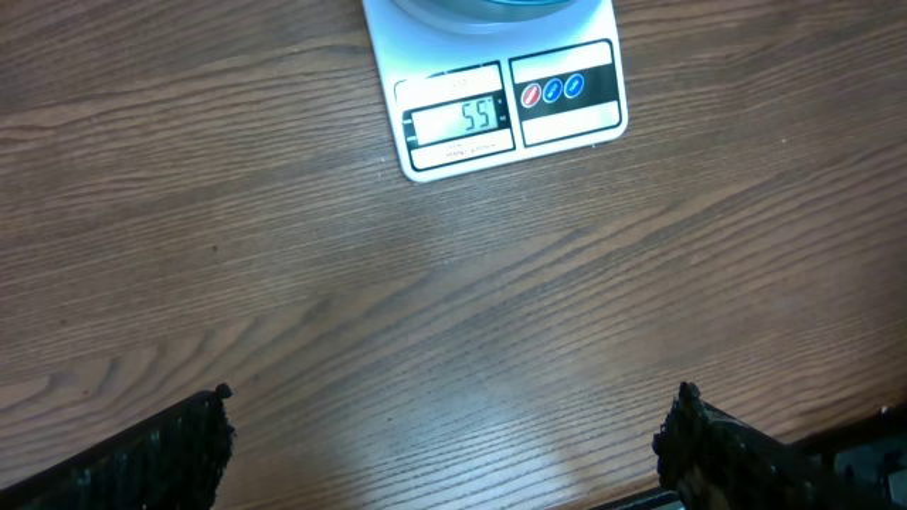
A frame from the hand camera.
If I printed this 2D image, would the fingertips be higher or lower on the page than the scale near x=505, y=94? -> In the 2D image, the fingertips appear lower than the scale near x=505, y=94.
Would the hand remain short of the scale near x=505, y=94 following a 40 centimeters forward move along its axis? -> No.
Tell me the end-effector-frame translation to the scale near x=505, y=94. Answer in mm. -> Shift 32 millimeters to the right, 36 millimeters up and 235 millimeters forward.
